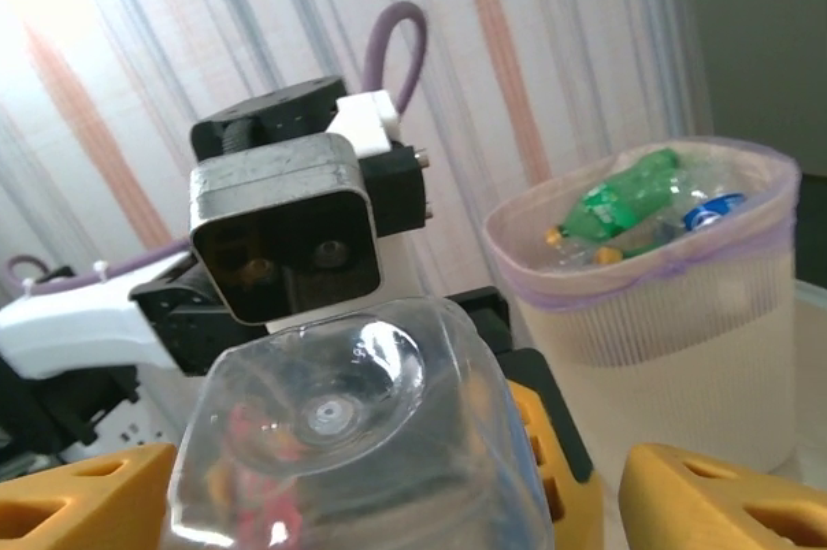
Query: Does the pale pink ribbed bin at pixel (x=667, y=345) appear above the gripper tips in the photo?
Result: Yes
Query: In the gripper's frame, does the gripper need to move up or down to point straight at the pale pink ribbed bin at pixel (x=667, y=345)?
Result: Down
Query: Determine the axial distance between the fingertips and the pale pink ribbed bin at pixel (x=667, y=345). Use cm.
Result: 30.2cm
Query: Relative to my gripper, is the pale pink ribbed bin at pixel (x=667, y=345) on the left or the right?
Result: Right
